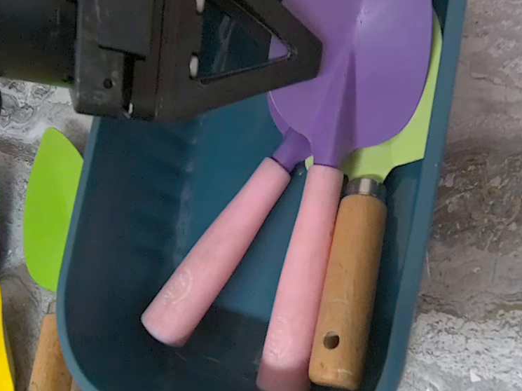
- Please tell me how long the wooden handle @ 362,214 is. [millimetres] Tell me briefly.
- Estimated 79 mm.
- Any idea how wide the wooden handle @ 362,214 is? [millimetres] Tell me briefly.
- About 22 mm.
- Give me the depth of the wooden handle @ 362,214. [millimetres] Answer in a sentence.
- The camera is 209 mm from the wooden handle @ 362,214.
